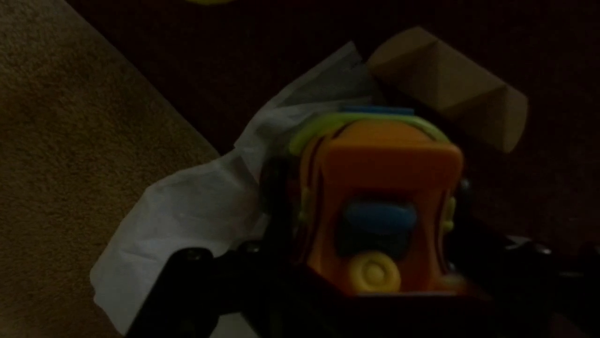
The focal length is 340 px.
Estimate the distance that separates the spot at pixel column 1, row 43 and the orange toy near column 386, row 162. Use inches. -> About 7.5 inches.
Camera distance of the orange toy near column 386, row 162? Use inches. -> About 4.5 inches.
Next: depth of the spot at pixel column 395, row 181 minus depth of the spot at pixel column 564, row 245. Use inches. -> About -2.6 inches.
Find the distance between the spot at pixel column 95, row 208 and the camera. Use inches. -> About 7.6 inches.
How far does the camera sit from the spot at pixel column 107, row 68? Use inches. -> About 6.7 inches.
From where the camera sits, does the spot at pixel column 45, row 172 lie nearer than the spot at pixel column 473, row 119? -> No.
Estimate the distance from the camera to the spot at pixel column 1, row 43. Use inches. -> About 6.5 inches.
